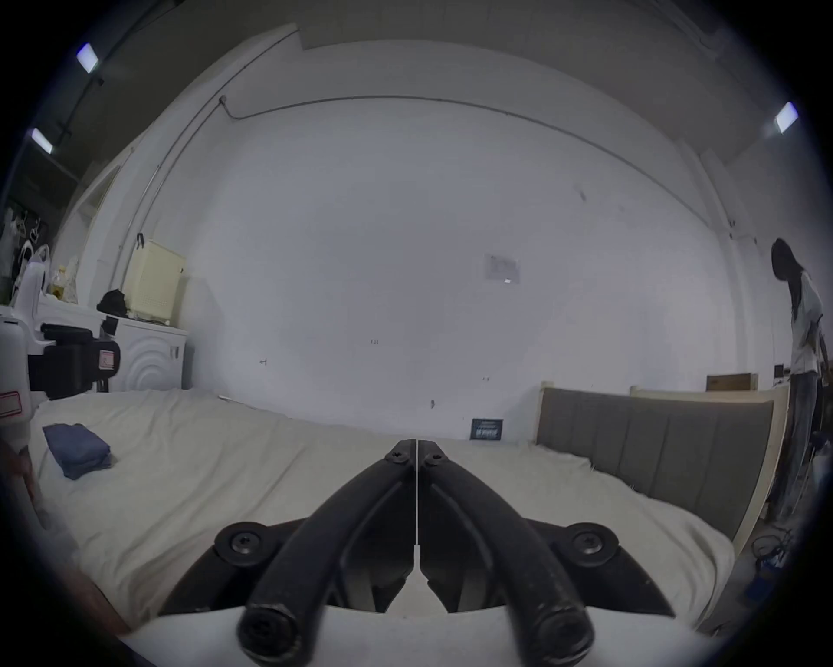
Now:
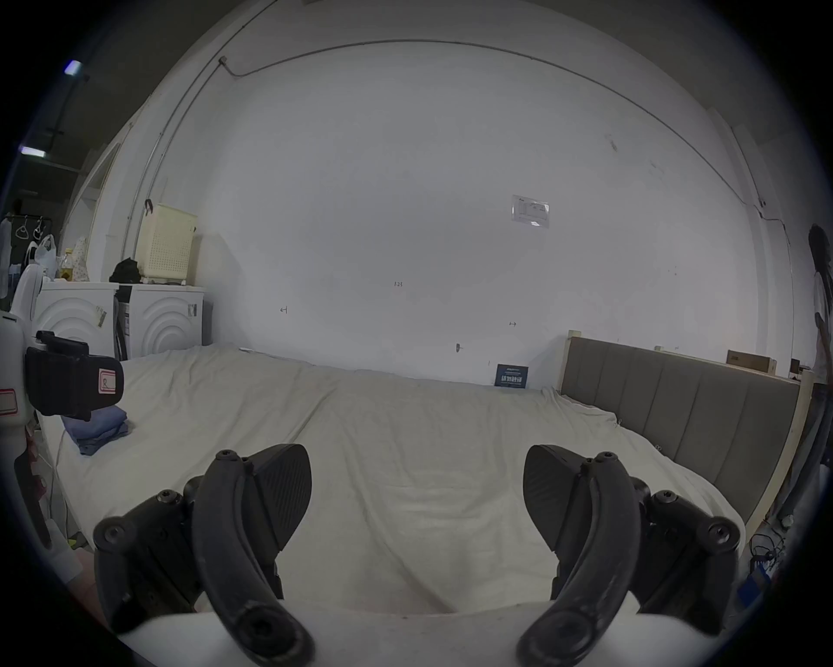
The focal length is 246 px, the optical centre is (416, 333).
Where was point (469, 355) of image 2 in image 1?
[442, 411]
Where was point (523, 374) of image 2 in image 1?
[498, 426]
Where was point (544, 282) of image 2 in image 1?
[515, 337]
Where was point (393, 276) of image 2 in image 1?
[369, 334]
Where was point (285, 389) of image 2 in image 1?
[263, 441]
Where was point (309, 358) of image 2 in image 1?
[287, 410]
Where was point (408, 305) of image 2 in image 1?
[384, 362]
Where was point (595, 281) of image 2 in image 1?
[566, 332]
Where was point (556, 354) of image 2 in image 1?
[530, 405]
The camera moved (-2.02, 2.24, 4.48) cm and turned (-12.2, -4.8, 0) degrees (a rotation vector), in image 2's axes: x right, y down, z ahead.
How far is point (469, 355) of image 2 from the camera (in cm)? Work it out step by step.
In image 1: (442, 411)
Lens distortion: small
With the camera's turn undone = (442, 411) rotated by (12.2, 4.8, 0) degrees = (462, 357)
Parallax in x = 462 − 469 = -7 px, too small to triangulate
Depth by eye ≈ 124.3 cm
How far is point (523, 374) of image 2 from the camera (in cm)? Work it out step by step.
In image 1: (498, 426)
Lens distortion: small
With the camera's turn undone = (498, 426) rotated by (12.2, 4.8, 0) degrees = (516, 372)
Parallax in x = 516 − 523 = -7 px, too small to triangulate
Depth by eye ≈ 123.4 cm
